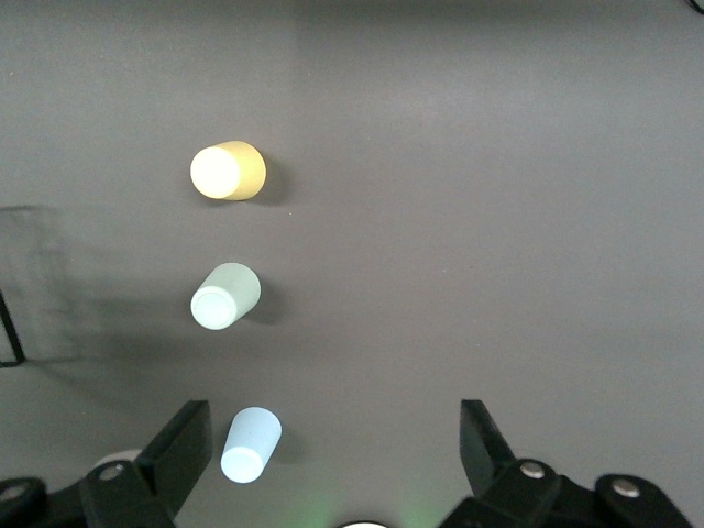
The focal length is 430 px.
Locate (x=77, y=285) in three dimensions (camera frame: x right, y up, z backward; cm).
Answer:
(-39.2, -2.8, -59.7)

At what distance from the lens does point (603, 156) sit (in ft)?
1.798

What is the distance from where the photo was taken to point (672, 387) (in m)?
0.628

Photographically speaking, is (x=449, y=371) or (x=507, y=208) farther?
(x=449, y=371)

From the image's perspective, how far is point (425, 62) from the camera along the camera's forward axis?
1.714 feet

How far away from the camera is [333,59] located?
20.59 inches

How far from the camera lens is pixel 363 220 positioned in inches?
22.49

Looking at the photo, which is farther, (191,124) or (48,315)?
(48,315)

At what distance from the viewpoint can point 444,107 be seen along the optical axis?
0.535 metres

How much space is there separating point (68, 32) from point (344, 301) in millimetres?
484

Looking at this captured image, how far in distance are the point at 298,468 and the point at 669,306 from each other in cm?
59.9

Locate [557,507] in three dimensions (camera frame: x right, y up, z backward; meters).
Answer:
(0.046, -0.055, -0.096)

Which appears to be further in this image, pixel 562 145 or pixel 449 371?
pixel 449 371

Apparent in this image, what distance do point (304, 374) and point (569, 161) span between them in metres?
0.468

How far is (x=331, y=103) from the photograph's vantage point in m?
0.536

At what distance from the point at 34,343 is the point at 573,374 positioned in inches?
31.27

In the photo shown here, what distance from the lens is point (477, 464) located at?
0.416ft

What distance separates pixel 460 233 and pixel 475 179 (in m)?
0.073

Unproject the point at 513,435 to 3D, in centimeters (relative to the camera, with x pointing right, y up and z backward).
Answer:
(24.3, -26.0, -65.0)

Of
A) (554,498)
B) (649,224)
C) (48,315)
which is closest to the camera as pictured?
(554,498)

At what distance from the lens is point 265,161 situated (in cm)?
55.4

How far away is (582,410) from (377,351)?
326 millimetres

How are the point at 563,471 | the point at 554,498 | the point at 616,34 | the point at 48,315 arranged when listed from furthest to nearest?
1. the point at 563,471
2. the point at 48,315
3. the point at 616,34
4. the point at 554,498
